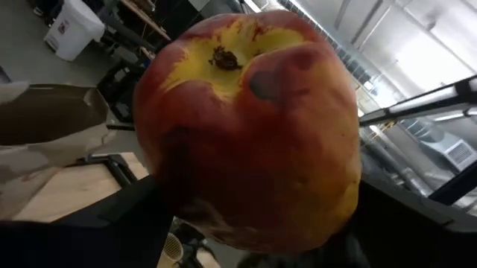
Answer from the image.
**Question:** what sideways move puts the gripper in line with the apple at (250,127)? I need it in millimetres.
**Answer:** Left 7 mm

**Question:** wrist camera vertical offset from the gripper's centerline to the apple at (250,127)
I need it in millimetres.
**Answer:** Up 36 mm

